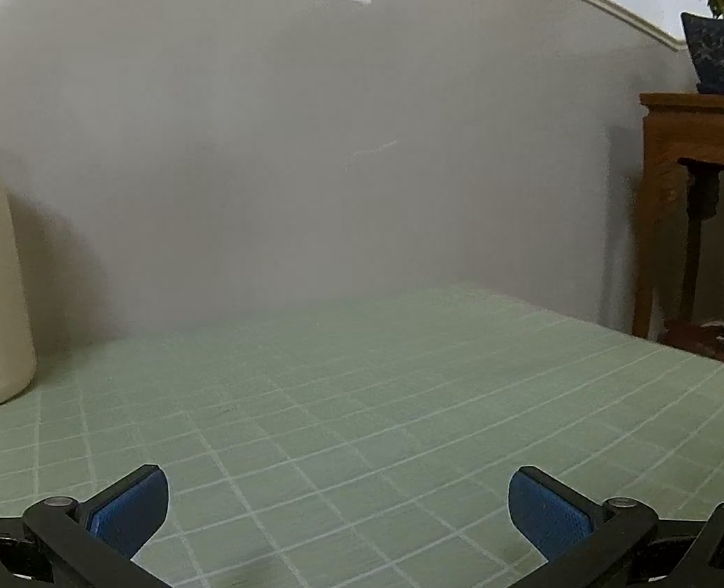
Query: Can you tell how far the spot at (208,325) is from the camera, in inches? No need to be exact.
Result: 22 inches from the camera.
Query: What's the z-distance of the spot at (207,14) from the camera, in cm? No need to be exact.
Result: Maybe 52 centimeters.
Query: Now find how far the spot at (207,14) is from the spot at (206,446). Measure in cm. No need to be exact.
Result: Estimated: 48 centimeters.
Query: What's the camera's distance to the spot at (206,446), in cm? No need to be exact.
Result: Estimated at 30 centimeters.
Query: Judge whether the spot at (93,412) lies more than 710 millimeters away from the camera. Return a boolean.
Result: false
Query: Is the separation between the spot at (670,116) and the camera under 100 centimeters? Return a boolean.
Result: true
